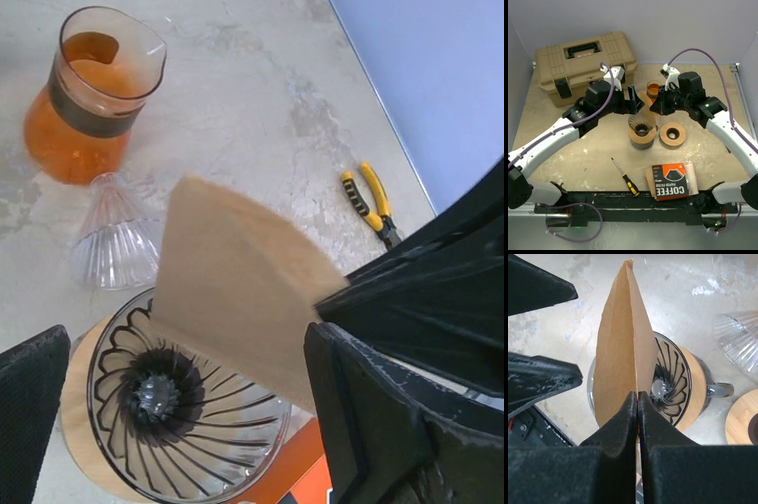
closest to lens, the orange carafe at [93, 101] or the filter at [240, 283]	the filter
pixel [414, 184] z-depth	26.1 inches
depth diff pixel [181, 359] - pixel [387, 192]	-13.1 inches
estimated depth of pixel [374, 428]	3.6 inches
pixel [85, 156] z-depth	14.0 inches
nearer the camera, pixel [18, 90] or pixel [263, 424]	pixel [263, 424]
